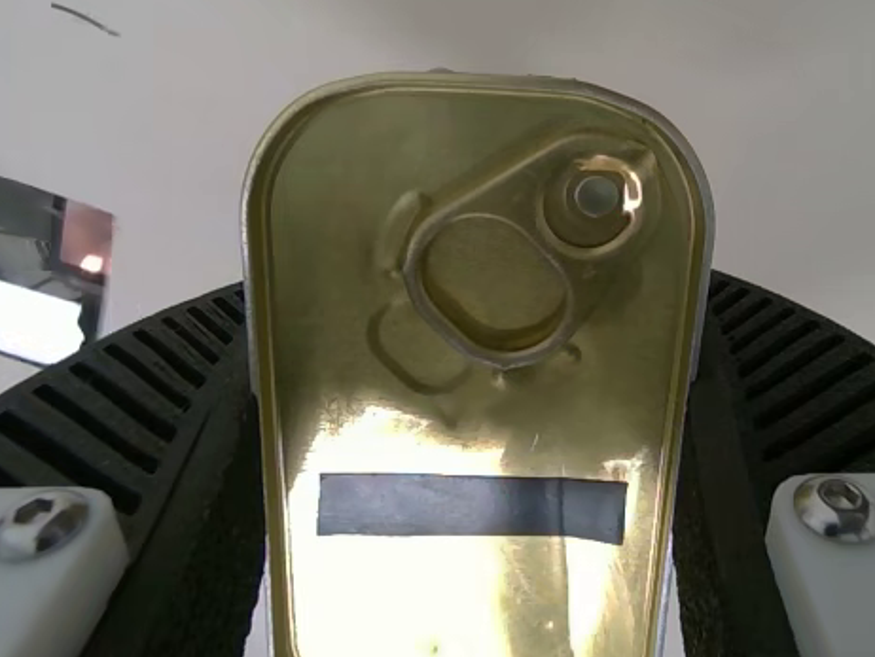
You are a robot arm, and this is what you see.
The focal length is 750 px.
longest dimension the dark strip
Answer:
1.5 inches.
